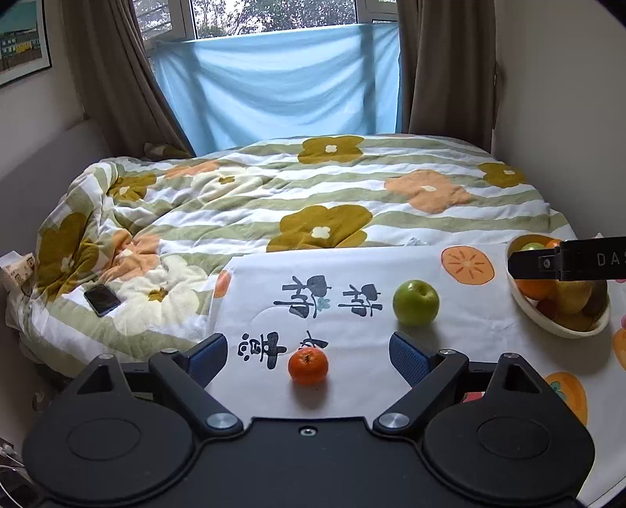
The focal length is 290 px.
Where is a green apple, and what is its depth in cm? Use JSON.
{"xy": [416, 302], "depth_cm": 29.0}
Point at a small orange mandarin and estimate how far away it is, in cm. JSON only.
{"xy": [308, 365], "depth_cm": 26.7}
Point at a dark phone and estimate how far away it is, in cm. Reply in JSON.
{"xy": [103, 299], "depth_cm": 65.8}
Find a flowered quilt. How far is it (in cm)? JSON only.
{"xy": [313, 195], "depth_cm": 90.5}
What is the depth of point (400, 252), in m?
0.410
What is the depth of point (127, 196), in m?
0.952
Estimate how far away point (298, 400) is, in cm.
26.9
